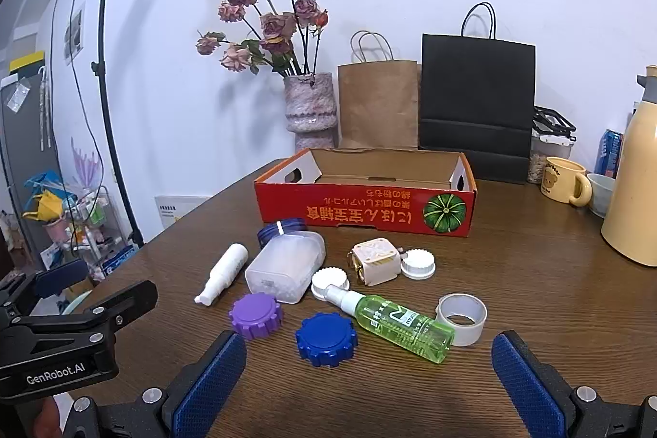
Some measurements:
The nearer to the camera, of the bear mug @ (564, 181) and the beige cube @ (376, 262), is the beige cube.
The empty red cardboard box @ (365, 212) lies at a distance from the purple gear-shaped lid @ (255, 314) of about 8.4 inches.
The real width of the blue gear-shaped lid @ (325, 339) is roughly 2.1 inches.
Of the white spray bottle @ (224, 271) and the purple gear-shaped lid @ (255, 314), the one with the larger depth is the white spray bottle.
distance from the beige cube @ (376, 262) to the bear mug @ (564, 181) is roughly 18.1 inches
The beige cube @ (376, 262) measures 1.9 inches across.
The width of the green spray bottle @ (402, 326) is 1.2 inches.
